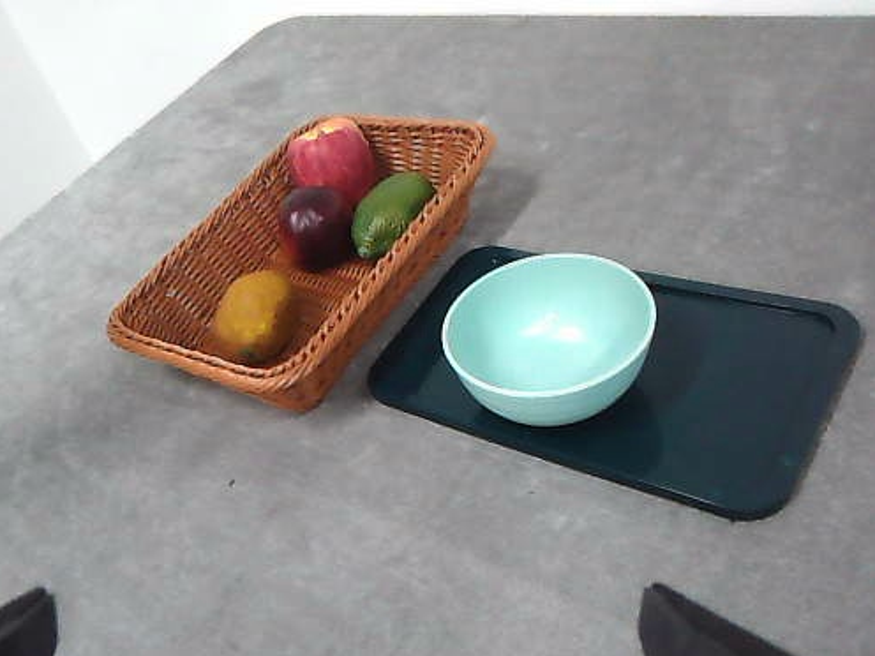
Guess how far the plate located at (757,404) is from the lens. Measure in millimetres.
Depth: 446 millimetres.
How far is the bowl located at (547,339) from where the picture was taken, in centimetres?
The bowl located at (547,339) sits about 50.8 centimetres away.
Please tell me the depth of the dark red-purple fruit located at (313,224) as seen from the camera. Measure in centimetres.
Looks like 59.5 centimetres.
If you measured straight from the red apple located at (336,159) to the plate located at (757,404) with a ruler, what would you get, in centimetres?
Estimated: 35.9 centimetres.
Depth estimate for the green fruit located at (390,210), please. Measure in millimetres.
Maybe 579 millimetres.
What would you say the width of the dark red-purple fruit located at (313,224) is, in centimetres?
5.3 centimetres or so.
